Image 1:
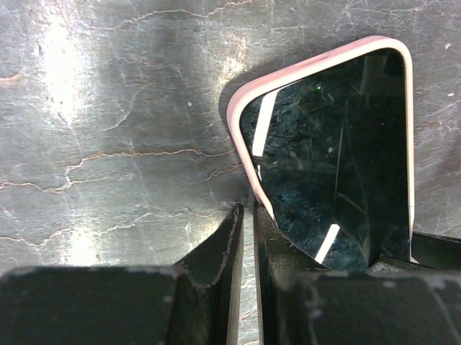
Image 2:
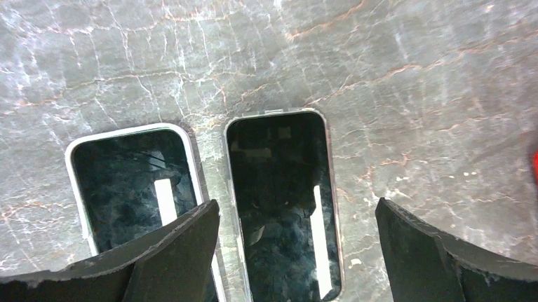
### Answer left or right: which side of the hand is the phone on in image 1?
Right

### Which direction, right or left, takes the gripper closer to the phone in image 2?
Left

